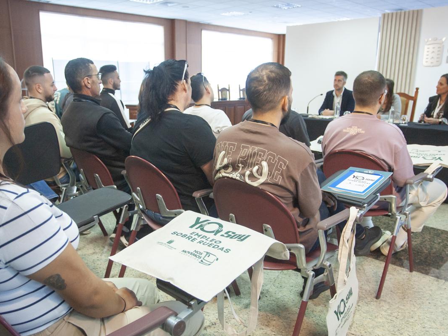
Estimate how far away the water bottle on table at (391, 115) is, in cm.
397.9
